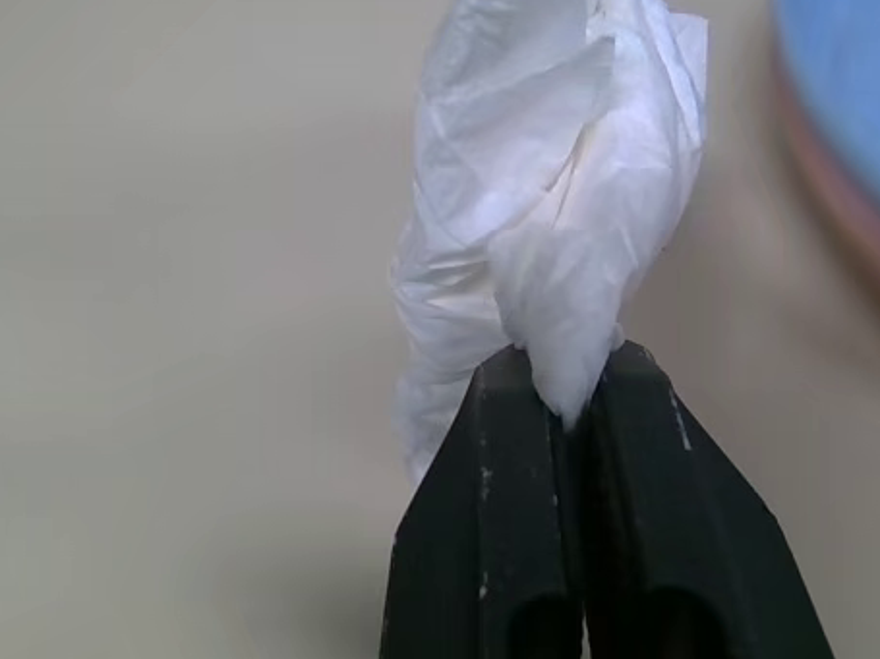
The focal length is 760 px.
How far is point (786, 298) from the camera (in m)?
0.129
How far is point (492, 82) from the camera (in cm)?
9.3
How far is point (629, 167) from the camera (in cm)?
8.6
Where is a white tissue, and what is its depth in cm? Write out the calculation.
Location: (563, 91)
Edges: (415, 187), (673, 226)
Size in the image = √((673 − 415)² + (226 − 187)²) = 261 px
Real size ≈ 3.2 cm
Distance from the camera = focal length × real size / size in the image = 760 × 3.2 / 261 = 9.3 cm
